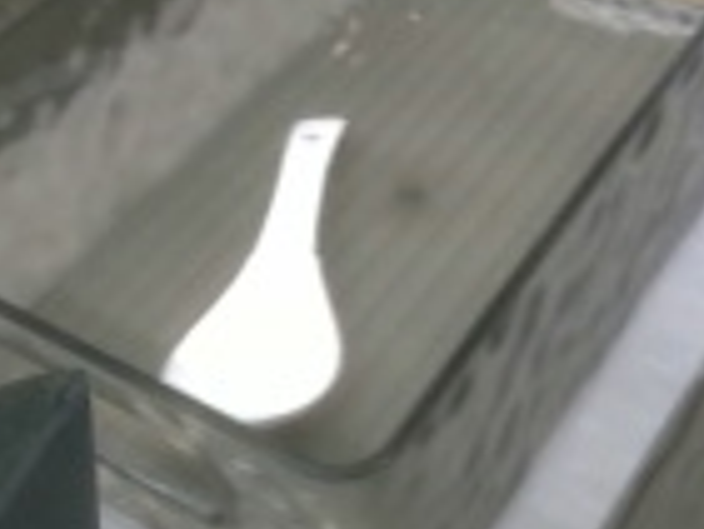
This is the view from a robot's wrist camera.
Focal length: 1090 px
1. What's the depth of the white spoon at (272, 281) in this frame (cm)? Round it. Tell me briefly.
Estimated at 29 cm.
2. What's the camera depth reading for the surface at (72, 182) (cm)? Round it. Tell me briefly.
About 31 cm from the camera.
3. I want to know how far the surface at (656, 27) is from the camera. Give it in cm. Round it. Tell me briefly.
Depth: 37 cm.
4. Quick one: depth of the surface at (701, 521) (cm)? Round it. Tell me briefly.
I'd estimate 24 cm.
